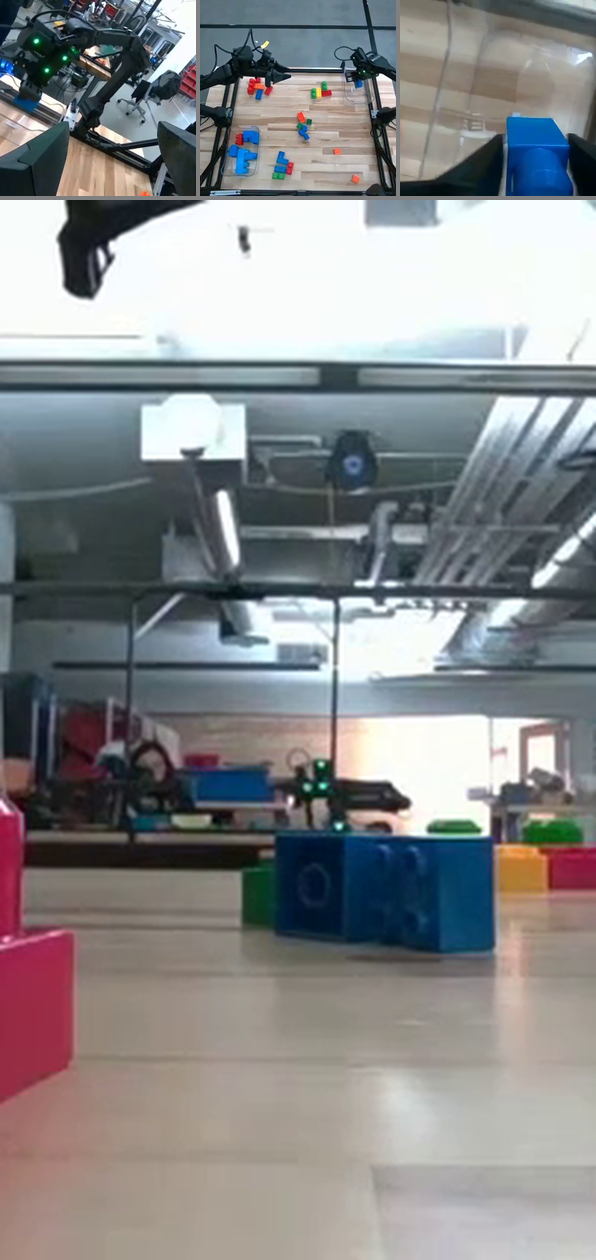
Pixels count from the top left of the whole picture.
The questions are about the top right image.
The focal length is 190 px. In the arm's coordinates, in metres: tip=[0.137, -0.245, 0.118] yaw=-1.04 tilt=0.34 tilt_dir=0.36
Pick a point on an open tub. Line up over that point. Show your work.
Open tub: pixel (521, 95)
Spot straight below the gripper: (537, 140)
Gap right in the picture ≈ 0.001 m
Gap up in the picture ≈ 0.030 m
Picture right, in the arm's axes = (cos(yaw), sin(yaw)) = (cos(-1.04), sin(-1.04)) = (0.506, -0.862)
Picture up, in the arm's axes = (-sin(yaw), cos(yaw)) = (0.862, 0.506)
Move = gap right * picture right + gap up * picture up = 0.001 * (0.506, -0.862) + 0.030 * (0.862, 0.506) = (0.026, 0.014) m
Goal = tip + move = (0.137, -0.245) + (0.026, 0.014) = (0.163, -0.231) m
Length of the move = sqrt(0.026^2 + 0.014^2) = 0.030 m
Already lined up (within 0.02 m)? 0.030 >= 0.02, so no
